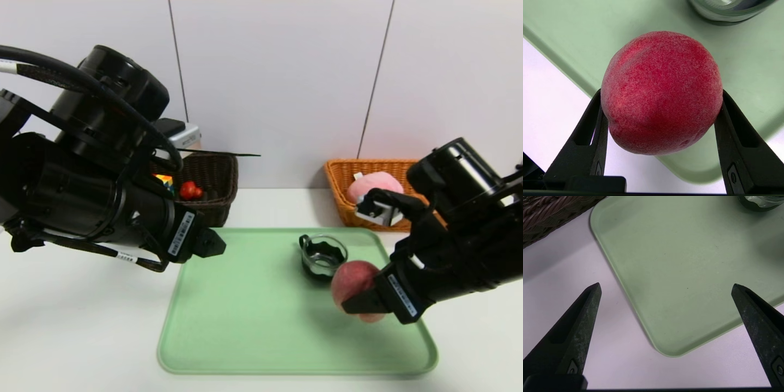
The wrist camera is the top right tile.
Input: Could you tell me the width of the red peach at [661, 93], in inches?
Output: Around 2.5in
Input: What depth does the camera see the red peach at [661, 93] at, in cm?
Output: Around 8.2cm
